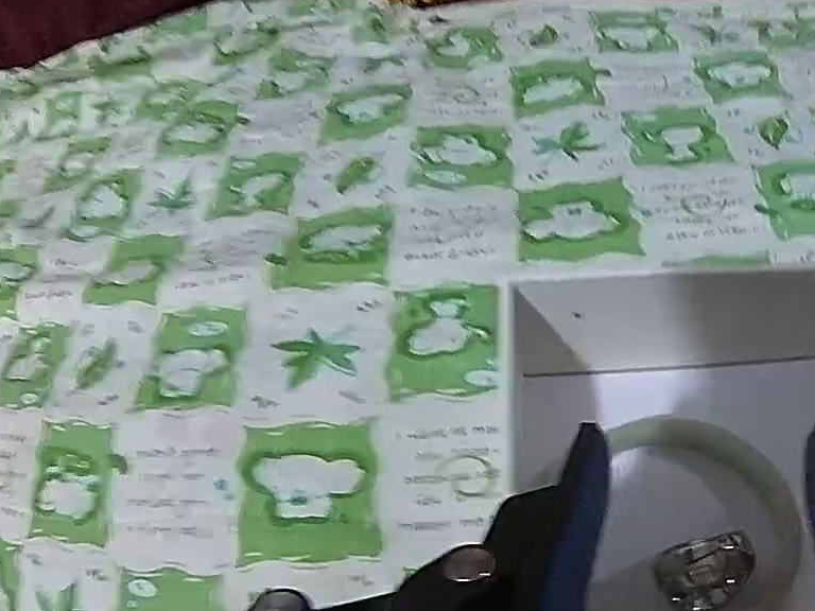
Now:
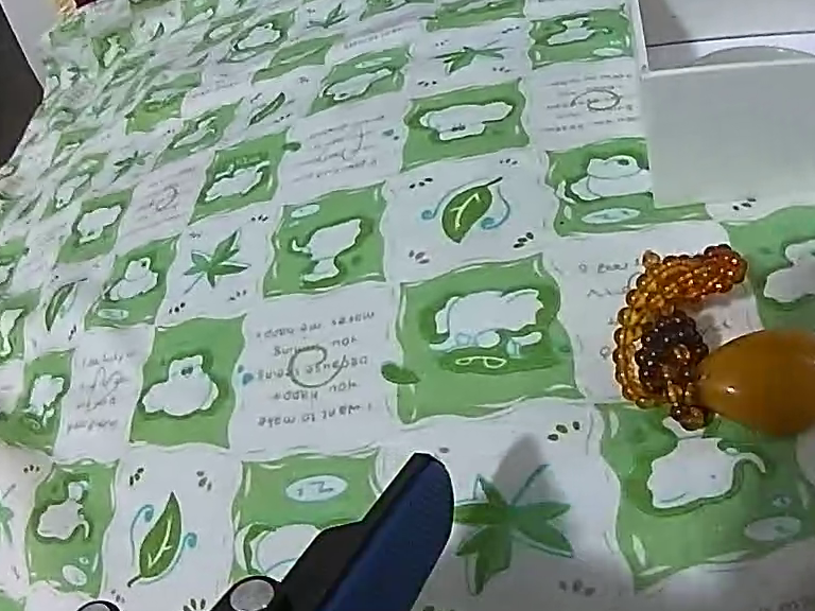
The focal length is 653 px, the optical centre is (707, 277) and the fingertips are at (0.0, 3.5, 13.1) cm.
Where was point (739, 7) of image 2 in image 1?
[656, 345]
